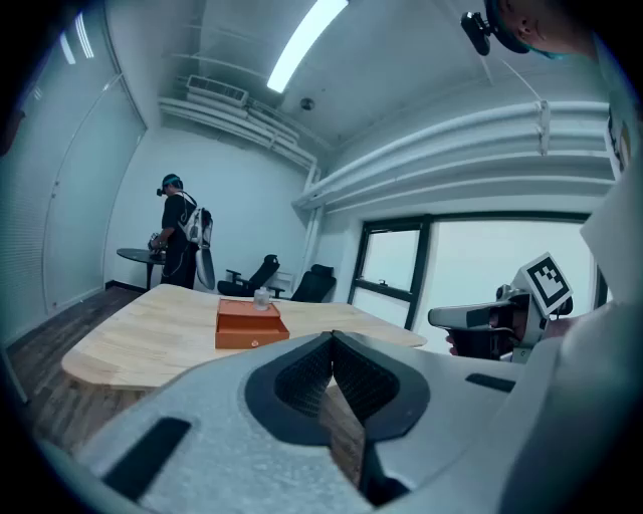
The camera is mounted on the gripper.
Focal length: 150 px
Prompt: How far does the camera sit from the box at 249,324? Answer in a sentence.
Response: The z-distance from the camera to the box at 249,324 is 0.51 meters.

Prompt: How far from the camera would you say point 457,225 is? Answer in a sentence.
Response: The z-distance from the camera to point 457,225 is 1.18 meters.

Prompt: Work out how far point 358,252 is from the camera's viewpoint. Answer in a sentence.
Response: Along the camera's viewing axis, point 358,252 is 2.12 meters out.

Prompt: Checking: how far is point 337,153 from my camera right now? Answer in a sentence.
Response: The distance between the lens and point 337,153 is 2.50 meters.

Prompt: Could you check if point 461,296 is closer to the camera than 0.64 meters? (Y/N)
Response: N

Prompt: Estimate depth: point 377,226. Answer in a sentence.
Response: From the viewpoint of this photo, point 377,226 is 1.98 meters away.

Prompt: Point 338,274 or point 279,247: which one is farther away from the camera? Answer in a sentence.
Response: Measured from the camera, the farther of point 338,274 and point 279,247 is point 279,247.

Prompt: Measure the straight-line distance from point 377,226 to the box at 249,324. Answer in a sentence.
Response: The Euclidean distance from point 377,226 to the box at 249,324 measures 1.89 meters.

